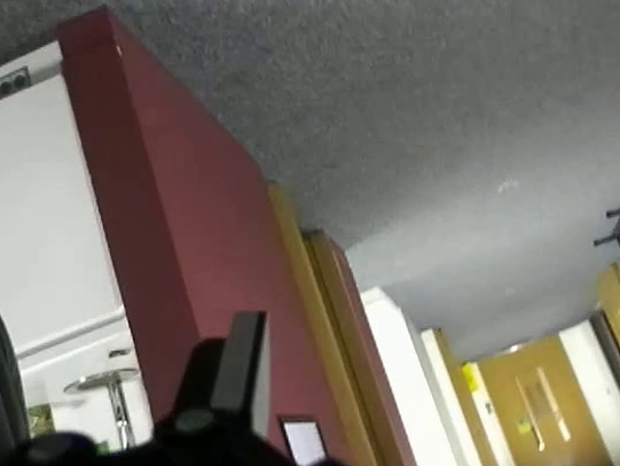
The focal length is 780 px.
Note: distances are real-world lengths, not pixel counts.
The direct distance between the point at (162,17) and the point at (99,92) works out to 38 cm.
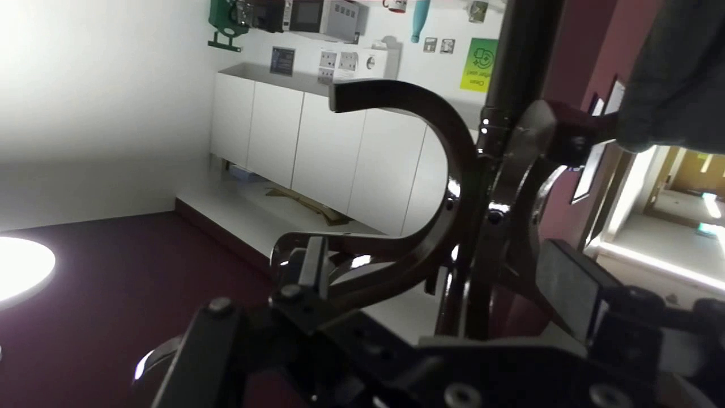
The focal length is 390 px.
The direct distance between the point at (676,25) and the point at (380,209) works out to 224 cm.
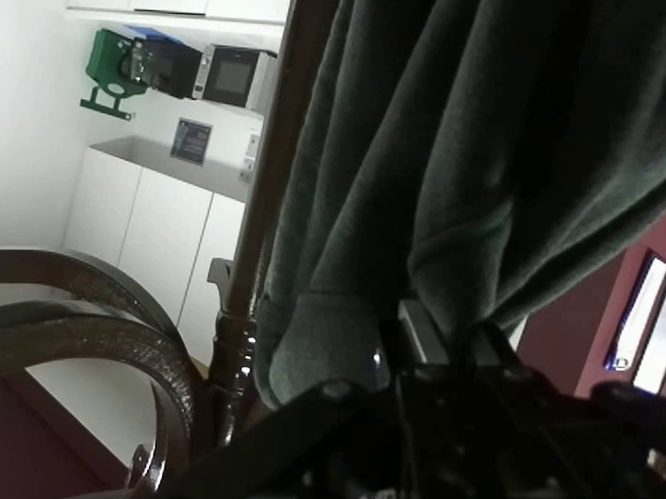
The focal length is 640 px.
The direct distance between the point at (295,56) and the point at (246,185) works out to 291 cm.
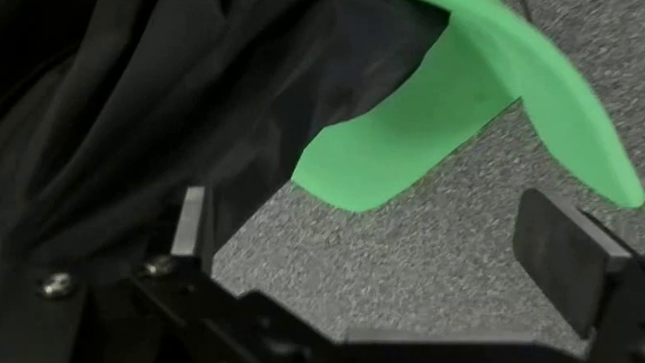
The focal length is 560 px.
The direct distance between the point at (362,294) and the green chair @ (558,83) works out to 167 cm.
